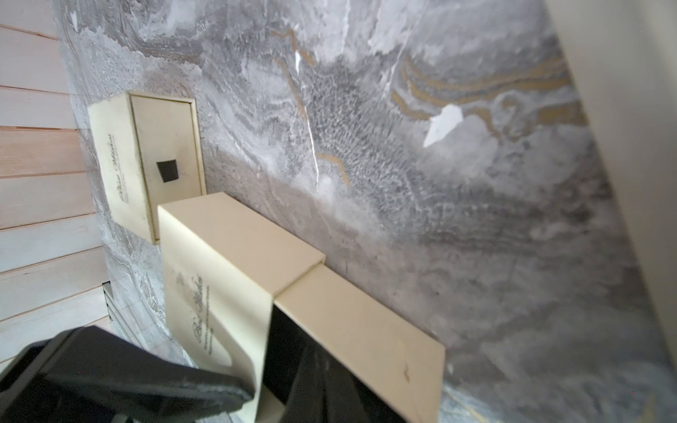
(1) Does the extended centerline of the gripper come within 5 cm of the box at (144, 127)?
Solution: No.
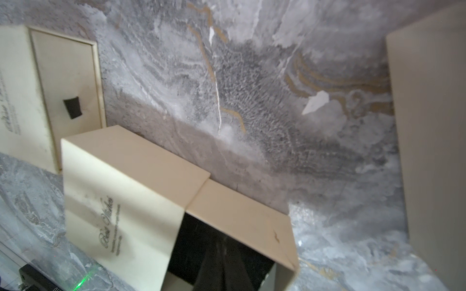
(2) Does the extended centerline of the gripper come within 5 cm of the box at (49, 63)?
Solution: No.
